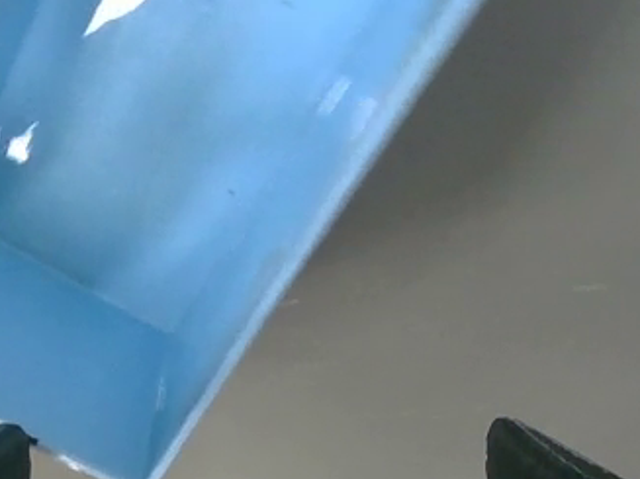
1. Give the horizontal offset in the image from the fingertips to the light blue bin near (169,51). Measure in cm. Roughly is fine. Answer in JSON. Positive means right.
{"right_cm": -2}
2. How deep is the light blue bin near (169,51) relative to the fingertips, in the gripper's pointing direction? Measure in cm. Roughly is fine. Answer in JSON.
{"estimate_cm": 9}
